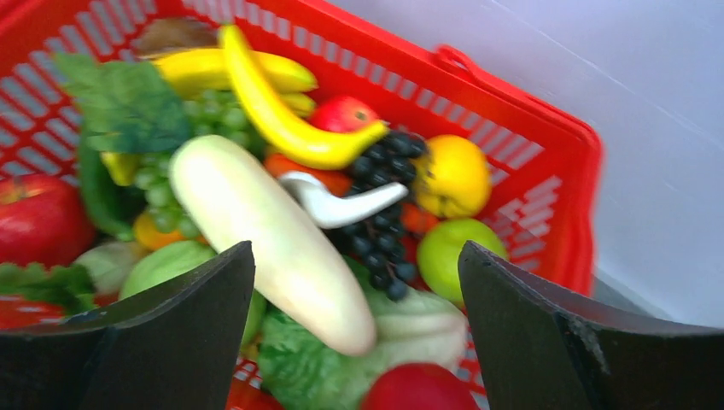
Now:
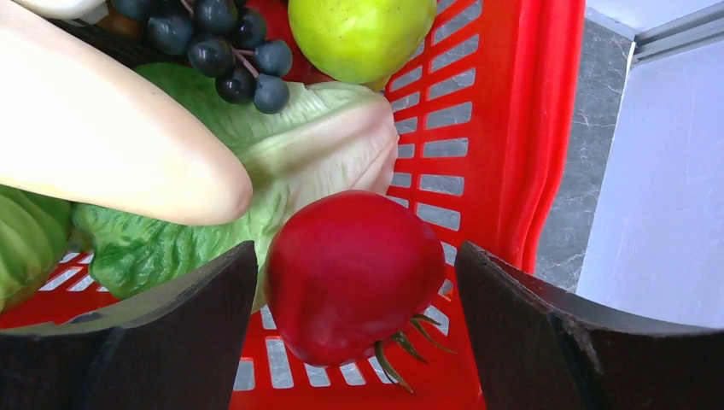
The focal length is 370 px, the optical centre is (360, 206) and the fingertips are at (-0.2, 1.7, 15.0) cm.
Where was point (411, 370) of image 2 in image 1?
out of view
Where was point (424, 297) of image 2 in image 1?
out of view
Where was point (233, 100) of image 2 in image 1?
[376, 286]
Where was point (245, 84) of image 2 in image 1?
[385, 280]
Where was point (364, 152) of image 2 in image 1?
[441, 344]
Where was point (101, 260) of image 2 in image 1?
[264, 354]
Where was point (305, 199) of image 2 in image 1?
[397, 361]
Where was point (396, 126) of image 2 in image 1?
[465, 335]
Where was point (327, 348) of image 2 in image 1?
out of view
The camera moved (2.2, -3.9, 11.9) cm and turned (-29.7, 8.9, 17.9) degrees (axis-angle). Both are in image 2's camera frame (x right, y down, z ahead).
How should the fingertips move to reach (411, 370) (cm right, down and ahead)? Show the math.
Match in image 1: out of view, so can't triangulate
Estimated depth ≈ 16.7 cm
Right of the camera = (x − centre x) × depth ÷ focal length = (411 − 360) × 16.7 ÷ 370 = 2.3 cm
Down from the camera = (y − centre y) × depth ÷ focal length = (370 − 206) × 16.7 ÷ 370 = 7.4 cm
From the fingertips = (right, down, depth) − fingertips = (2.3, 7.4, 16.7) − (-0.2, 1.7, 15.0) = (2.5, 5.7, 1.7) cm
Between the fingers? no
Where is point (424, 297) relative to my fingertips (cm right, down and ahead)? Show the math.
Match in image 1: out of view, so can't triangulate
Estimated depth ≈ 14.6 cm
Right of the camera = (x − centre x) × depth ÷ focal length = (424 − 360) × 14.6 ÷ 370 = 2.5 cm
Down from the camera = (y − centre y) × depth ÷ focal length = (297 − 206) × 14.6 ÷ 370 = 3.6 cm
From the fingertips = (right, down, depth) − fingertips = (2.5, 3.6, 14.6) − (-0.2, 1.7, 15.0) = (2.7, 1.9, -0.4) cm
Between the fingers? maybe
